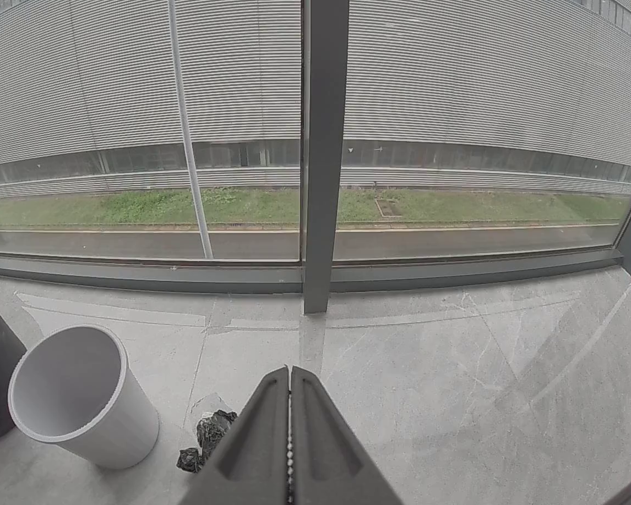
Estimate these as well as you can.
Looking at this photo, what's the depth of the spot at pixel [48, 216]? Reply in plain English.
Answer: Seen from the camera, the spot at pixel [48, 216] lies at a depth of 71.8 cm.
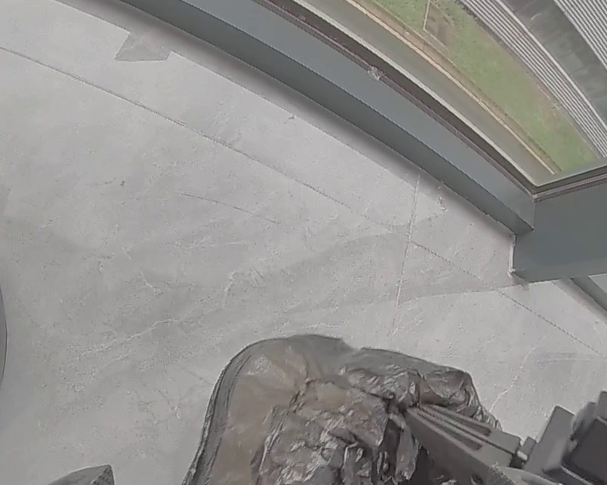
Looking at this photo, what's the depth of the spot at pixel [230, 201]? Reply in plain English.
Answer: Seen from the camera, the spot at pixel [230, 201] lies at a depth of 42.5 cm.
